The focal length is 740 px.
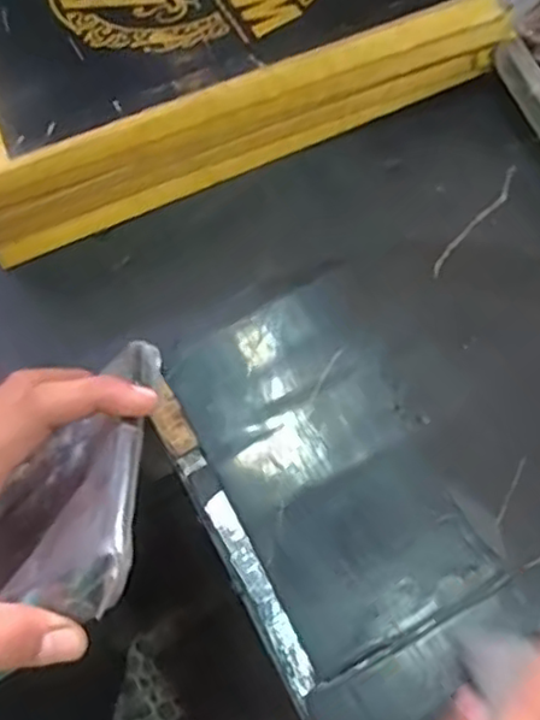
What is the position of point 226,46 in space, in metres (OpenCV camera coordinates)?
(-0.026, -0.185, 0.427)

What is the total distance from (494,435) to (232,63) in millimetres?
268

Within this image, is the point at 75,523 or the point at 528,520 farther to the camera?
the point at 528,520

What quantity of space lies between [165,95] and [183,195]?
8.1 centimetres

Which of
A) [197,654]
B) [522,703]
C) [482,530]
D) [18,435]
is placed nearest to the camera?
[18,435]

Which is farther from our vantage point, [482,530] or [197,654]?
[197,654]

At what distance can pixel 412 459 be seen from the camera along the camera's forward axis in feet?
1.479

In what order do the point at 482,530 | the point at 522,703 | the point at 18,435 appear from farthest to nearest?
1. the point at 482,530
2. the point at 522,703
3. the point at 18,435

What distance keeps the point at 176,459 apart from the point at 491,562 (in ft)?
0.626

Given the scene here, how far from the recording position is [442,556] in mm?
438

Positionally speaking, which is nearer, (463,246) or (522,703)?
(522,703)

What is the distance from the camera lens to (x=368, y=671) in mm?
421

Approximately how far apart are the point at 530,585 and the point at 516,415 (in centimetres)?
9.7

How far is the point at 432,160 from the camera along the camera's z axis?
0.489 m

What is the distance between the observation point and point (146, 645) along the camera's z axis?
1238 millimetres

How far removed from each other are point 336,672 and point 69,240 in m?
0.302

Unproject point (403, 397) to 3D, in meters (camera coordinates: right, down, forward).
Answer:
(0.081, 0.023, 0.459)

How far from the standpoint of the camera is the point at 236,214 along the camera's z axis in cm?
47.7

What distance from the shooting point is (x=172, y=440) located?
17.49 inches

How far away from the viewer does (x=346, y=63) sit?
0.428 m

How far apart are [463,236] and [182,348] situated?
195 mm

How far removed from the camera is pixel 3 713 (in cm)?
119.7

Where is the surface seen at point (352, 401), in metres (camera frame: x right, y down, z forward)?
(0.050, 0.025, 0.455)
